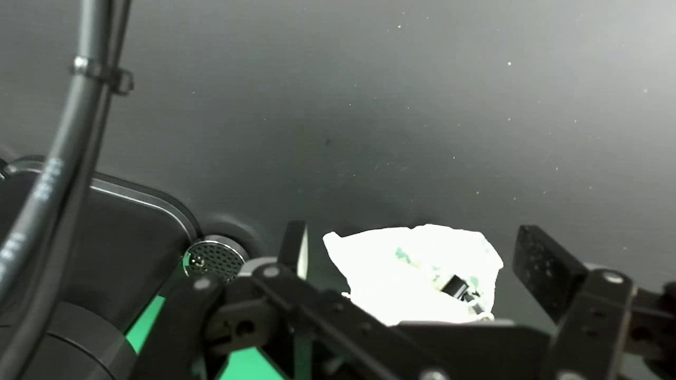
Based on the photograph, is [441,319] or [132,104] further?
[132,104]

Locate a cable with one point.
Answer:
(68, 121)

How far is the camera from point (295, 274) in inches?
4.66

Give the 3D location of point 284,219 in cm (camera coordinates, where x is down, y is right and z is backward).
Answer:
(3.7, -7.5, -52.0)

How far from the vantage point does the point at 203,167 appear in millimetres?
496

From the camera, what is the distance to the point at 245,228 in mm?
533

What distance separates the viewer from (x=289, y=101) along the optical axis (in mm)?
446

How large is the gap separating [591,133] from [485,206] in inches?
5.46

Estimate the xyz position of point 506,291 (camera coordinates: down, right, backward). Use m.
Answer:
(0.139, 0.232, -0.542)

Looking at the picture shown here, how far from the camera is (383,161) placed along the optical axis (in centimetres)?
46.9

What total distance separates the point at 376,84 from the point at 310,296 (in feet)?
1.193

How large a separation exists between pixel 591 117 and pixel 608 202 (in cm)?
11.4

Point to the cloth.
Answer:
[385, 269]

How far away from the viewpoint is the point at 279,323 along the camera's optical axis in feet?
0.373

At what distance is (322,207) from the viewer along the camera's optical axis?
19.91 inches

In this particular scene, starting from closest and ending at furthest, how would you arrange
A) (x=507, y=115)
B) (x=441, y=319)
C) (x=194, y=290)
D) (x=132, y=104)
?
1. (x=194, y=290)
2. (x=441, y=319)
3. (x=507, y=115)
4. (x=132, y=104)

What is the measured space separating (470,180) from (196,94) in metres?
0.340

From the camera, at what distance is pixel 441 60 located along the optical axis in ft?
1.346

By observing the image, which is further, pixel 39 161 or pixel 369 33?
pixel 39 161
